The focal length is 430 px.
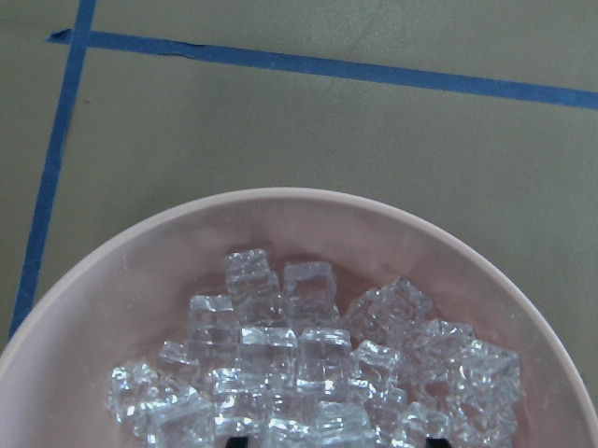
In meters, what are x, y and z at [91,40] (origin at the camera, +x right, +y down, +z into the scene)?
(-0.123, -0.107, 0.253)

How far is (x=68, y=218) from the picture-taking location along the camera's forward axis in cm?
24.2

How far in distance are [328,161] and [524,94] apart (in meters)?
0.120

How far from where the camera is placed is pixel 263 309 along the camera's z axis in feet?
0.649

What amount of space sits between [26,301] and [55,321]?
11.6 centimetres

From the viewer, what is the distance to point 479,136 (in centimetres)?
24.6

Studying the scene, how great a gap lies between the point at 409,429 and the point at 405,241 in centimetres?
8.5

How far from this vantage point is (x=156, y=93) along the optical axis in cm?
24.9

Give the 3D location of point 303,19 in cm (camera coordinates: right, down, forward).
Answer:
(0.2, -12.0, 25.4)

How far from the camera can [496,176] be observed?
0.799 ft

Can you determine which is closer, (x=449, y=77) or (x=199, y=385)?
(x=199, y=385)

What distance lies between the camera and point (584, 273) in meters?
0.238

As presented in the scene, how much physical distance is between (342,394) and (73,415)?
11.3cm

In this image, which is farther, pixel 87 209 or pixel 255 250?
pixel 87 209

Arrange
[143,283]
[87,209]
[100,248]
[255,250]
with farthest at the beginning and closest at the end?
[87,209]
[255,250]
[143,283]
[100,248]

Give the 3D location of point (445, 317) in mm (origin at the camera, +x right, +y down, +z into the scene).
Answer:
(61, 40, 182)

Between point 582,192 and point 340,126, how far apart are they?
141 mm

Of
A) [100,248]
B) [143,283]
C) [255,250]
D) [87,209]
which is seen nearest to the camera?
[100,248]

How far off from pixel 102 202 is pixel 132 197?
1.7cm

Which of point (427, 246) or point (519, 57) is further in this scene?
point (519, 57)

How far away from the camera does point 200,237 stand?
160mm

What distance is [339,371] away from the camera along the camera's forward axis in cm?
19.2

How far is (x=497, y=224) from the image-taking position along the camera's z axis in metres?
0.241
